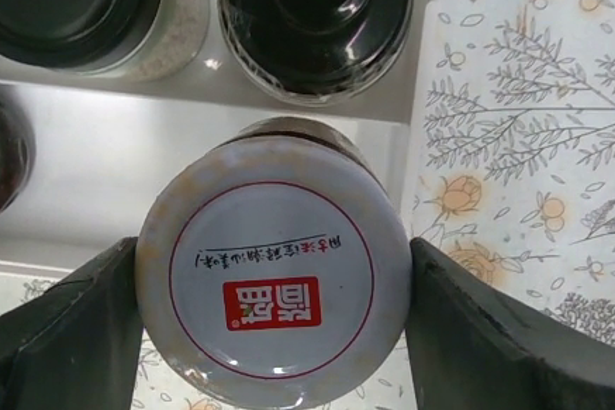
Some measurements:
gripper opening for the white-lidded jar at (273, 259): 0.060 meters
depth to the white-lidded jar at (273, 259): 0.128 meters
